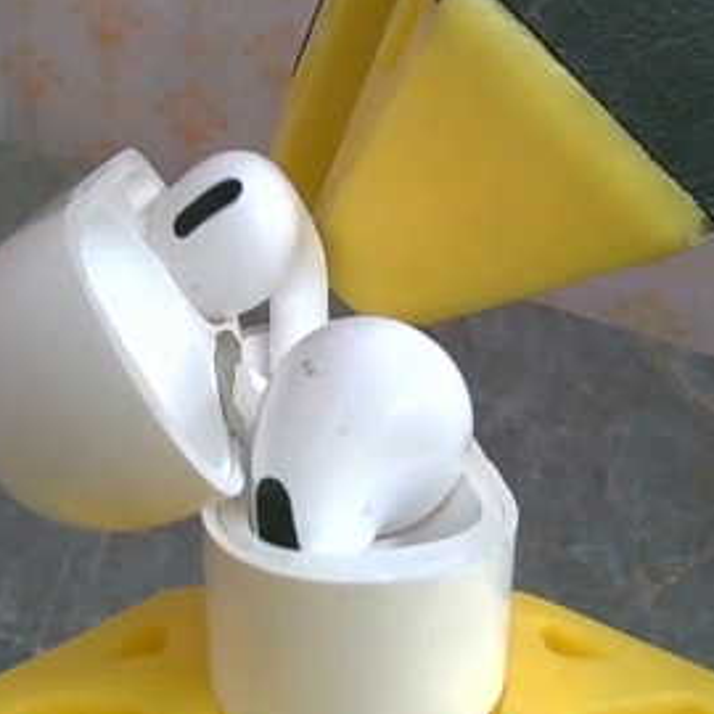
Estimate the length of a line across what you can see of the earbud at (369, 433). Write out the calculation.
Physical span ≈ 1.4 cm
Edges: (255, 433), (472, 433)
Span in the image = 472 − 255 = 217 px
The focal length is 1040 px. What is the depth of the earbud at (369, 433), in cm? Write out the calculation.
Distance = focal length × physical span ÷ span in the image = 1040 × 1.4 ÷ 217 = 6.7 cm
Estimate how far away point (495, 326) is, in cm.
64.9
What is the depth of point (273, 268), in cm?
8.2
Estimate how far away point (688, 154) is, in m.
0.096
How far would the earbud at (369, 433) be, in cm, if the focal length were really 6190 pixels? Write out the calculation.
Distance = focal length × physical span ÷ span in the image = 6190 × 1.4 ÷ 217 = 39.9 cm
